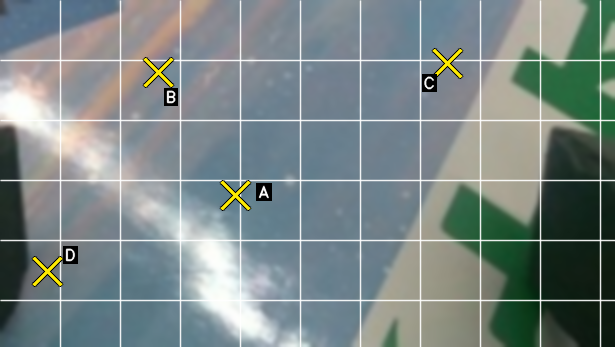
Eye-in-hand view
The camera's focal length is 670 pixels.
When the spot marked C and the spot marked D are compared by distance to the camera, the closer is the spot marked D.
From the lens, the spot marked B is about 4.7 inches away.
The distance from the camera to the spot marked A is 4.3 inches.
